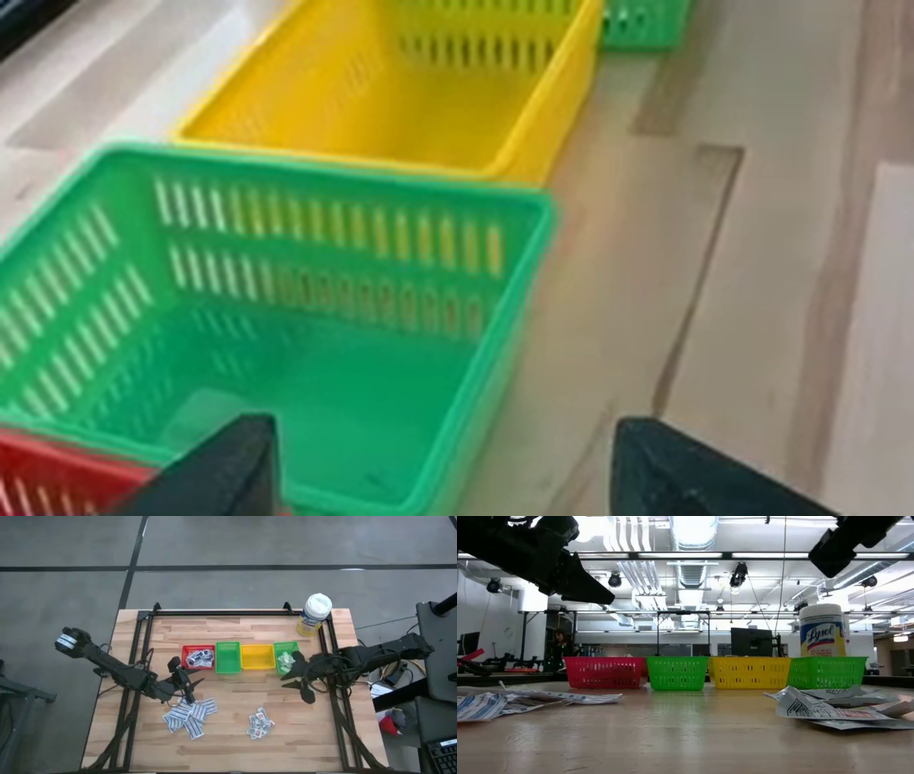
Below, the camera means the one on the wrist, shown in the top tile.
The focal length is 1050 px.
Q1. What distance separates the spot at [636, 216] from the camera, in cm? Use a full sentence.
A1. The spot at [636, 216] has a depth from the camera of 36.6cm.

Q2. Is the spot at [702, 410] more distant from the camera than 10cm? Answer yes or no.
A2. yes

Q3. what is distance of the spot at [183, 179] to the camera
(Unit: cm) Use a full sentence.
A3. In camera coordinates, the spot at [183, 179] has a depth of 32.4cm.

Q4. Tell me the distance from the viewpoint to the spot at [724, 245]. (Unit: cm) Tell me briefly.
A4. The depth of the spot at [724, 245] is 35.1cm.

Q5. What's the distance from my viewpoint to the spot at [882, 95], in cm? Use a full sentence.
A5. Looking through the camera, the spot at [882, 95] is about 40.6cm away.

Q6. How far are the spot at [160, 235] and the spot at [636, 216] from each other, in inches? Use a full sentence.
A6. In the real scene, the spot at [160, 235] and the spot at [636, 216] are separated by 6.3in, point to point.

